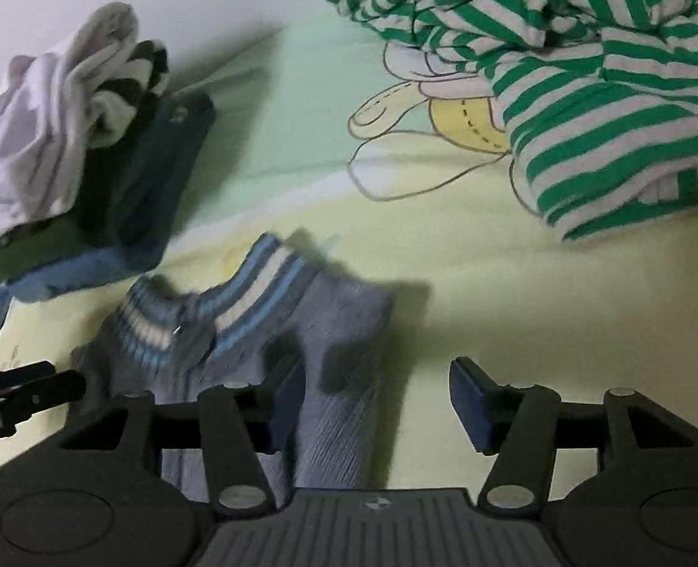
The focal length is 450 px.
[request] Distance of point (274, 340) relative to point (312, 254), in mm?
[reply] 56 mm.
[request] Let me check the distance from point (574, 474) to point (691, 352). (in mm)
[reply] 64 mm.
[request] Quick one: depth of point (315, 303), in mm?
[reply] 206 mm.
